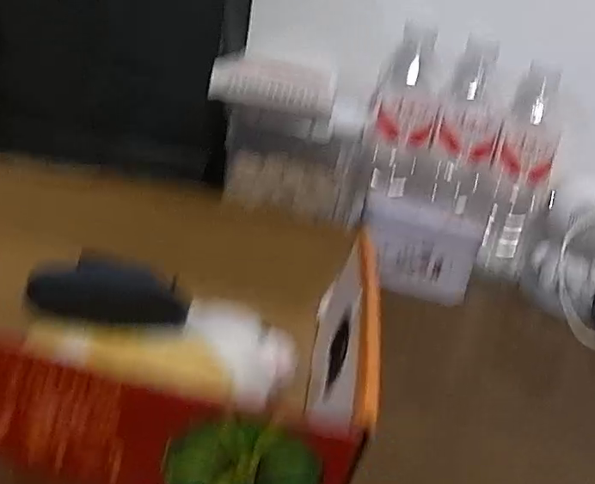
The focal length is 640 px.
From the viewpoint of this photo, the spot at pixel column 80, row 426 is 21.9 cm away.
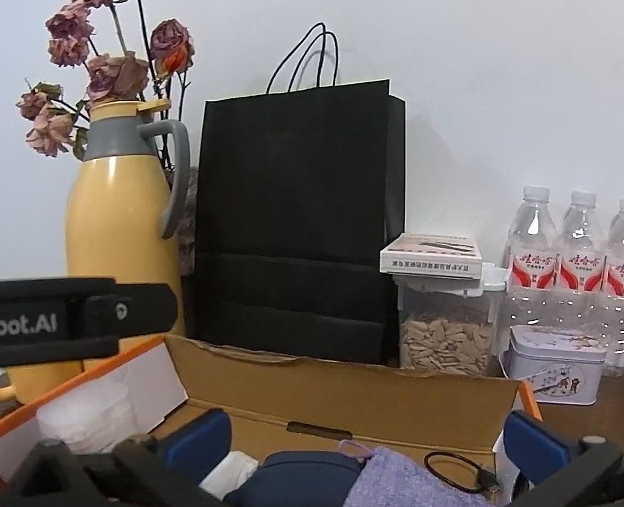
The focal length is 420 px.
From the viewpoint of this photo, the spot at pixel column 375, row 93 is 41.2 cm away.
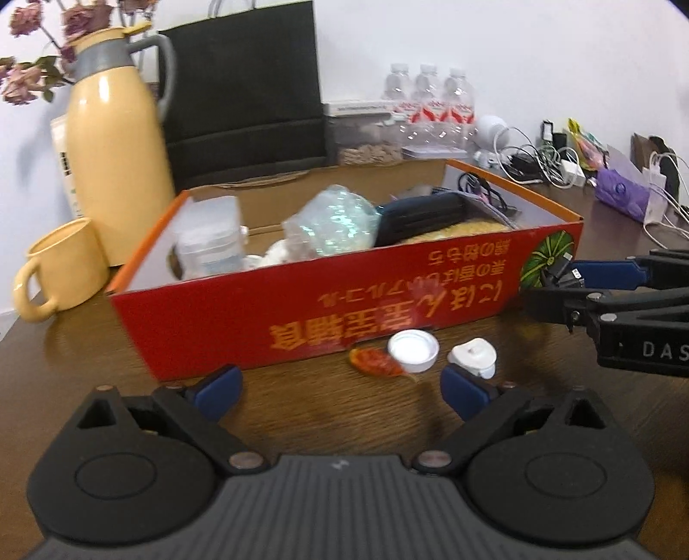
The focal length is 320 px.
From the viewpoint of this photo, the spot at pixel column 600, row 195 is 46.3 cm away.
